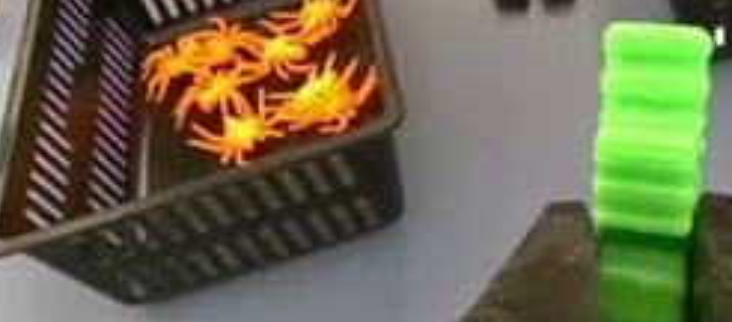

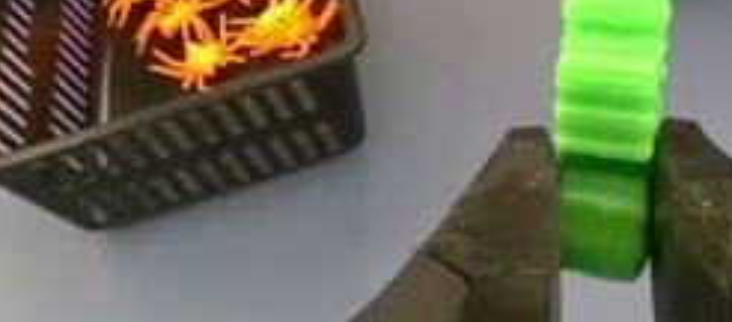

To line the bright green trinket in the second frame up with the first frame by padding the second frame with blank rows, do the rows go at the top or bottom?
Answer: Top
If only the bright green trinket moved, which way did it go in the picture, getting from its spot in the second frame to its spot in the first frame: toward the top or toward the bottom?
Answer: Toward the bottom
